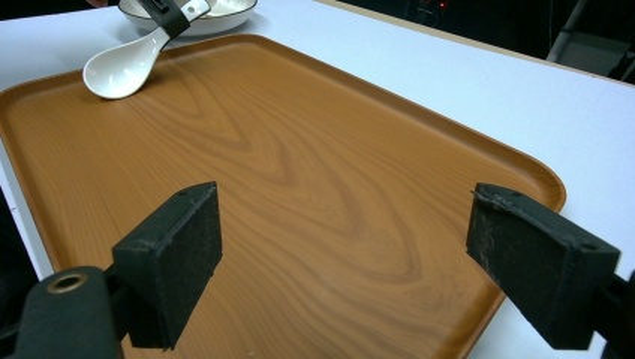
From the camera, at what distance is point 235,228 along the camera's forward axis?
0.185m

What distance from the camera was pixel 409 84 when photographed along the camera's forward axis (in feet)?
1.116

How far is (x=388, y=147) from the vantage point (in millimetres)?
248

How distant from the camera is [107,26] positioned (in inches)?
17.30

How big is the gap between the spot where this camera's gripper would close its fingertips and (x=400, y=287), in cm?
7.5

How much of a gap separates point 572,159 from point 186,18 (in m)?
0.348

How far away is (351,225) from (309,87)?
17.6 centimetres

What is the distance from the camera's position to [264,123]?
0.875ft

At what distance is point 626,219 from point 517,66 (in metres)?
0.241

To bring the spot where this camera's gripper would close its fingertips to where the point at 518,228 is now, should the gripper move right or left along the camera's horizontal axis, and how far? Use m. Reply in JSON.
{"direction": "right", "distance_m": 0.040}

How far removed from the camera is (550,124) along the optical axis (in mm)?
286

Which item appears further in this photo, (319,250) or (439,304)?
(319,250)

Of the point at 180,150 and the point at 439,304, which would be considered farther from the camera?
the point at 180,150

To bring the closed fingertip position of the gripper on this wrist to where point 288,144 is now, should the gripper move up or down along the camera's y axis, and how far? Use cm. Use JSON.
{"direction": "up", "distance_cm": 3.3}

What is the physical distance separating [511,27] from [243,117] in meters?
1.657

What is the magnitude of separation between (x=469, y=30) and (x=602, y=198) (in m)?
1.606

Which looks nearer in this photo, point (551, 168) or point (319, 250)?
point (319, 250)

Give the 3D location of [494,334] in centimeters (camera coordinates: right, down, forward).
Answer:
(8.1, 7.1, 14.8)

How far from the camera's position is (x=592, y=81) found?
35.6cm

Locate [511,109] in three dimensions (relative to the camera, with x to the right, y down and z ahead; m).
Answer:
(0.184, -0.065, 0.306)

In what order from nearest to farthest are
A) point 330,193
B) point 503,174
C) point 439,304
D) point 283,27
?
point 439,304 < point 330,193 < point 503,174 < point 283,27

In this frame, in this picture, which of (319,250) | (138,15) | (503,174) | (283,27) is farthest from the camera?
(283,27)

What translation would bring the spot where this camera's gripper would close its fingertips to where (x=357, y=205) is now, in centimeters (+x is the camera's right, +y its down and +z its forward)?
(1.6, 1.0, 8.9)

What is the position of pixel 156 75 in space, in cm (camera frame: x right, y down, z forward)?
(-16.3, -10.5, 32.8)

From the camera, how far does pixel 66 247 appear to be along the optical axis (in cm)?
17.3

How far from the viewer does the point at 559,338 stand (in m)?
0.069

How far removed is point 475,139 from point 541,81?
0.584 feet
